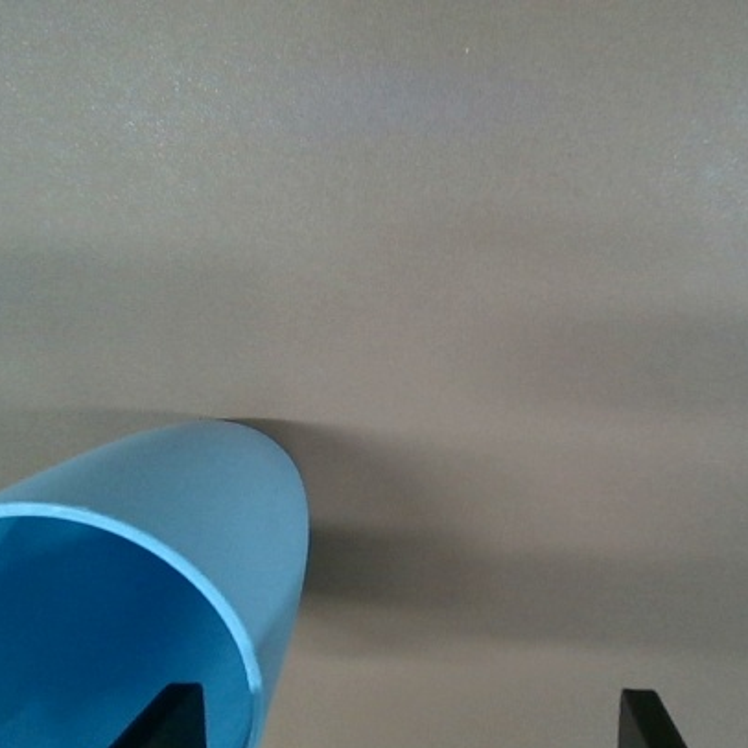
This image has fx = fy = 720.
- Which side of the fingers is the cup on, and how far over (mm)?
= left: 92
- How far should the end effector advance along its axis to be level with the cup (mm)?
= 62
